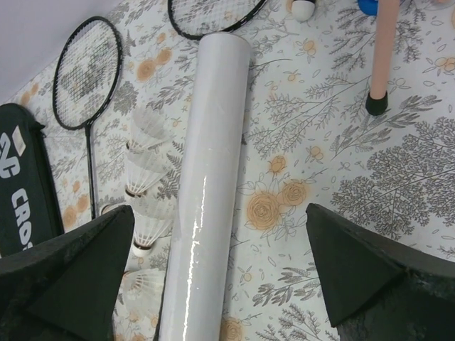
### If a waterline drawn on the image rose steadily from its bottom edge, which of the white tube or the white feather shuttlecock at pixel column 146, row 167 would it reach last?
the white feather shuttlecock

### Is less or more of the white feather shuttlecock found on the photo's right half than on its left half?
less

